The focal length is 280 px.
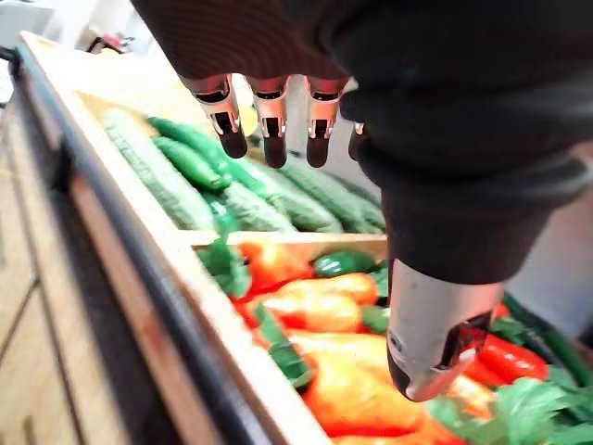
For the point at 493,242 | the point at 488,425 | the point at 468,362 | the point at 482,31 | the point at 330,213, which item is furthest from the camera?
the point at 330,213

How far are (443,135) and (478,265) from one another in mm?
32

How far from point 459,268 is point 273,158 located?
0.146 meters

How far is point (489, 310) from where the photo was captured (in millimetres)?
73

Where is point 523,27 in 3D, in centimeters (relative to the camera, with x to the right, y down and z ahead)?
(2.9, -2.7, 3.7)

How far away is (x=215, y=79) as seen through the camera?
103 mm

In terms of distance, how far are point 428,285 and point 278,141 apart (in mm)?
134

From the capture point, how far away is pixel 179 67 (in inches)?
3.42

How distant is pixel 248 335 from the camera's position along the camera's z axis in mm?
149

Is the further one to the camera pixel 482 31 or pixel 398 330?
pixel 398 330

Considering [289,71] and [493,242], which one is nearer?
[493,242]

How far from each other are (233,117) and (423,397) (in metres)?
0.148

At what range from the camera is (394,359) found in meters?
0.093

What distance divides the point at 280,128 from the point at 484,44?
13.4 cm

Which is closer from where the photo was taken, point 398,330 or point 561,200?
point 561,200

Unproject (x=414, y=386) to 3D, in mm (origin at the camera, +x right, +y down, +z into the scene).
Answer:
(36, 50, 91)

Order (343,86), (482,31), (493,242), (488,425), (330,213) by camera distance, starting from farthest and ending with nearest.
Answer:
(330,213) > (488,425) > (343,86) > (493,242) > (482,31)

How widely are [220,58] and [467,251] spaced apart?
84 millimetres

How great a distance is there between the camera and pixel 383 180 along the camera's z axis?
0.062 m

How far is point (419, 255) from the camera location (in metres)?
0.067

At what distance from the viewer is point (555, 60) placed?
40 mm

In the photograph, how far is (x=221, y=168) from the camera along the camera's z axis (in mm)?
399

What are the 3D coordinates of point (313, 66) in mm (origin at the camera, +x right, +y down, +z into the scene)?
(3, -48, 82)
